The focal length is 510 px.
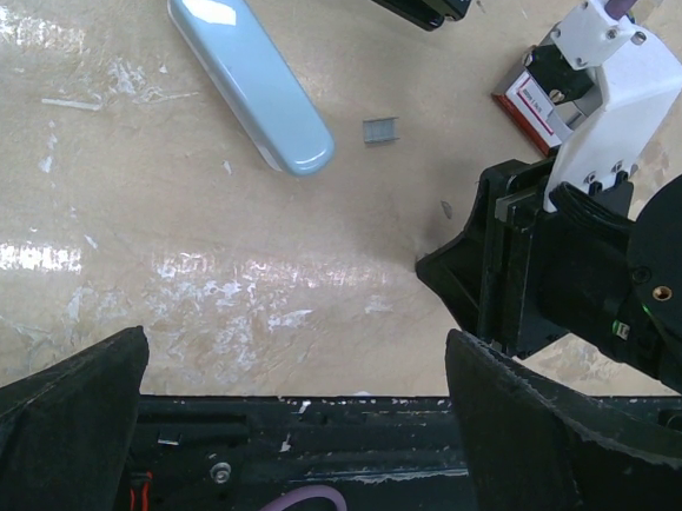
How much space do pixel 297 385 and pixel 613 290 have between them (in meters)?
0.205

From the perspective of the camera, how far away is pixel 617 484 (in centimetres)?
6.5

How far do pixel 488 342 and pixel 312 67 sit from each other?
17.6cm

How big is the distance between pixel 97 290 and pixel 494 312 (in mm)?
211

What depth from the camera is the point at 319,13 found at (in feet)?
0.890

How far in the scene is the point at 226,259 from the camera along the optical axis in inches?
11.56

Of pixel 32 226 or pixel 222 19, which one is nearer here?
pixel 222 19

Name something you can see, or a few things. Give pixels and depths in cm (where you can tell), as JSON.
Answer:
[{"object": "light-blue block", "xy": [251, 68], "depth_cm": 22.5}, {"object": "red-and-white card", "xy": [530, 98]}]

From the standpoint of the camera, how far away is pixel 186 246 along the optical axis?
11.13 inches

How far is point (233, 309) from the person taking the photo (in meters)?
0.304

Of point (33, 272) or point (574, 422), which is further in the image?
point (33, 272)

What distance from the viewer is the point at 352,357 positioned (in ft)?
1.139

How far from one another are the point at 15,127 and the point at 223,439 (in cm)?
21.4

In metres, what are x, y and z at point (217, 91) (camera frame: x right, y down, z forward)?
(-0.065, -0.087, 0.264)

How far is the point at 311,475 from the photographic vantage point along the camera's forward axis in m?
0.359

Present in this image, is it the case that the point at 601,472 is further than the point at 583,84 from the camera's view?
No

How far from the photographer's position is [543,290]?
0.761ft

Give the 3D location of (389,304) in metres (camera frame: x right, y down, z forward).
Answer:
(0.032, 0.033, 0.345)
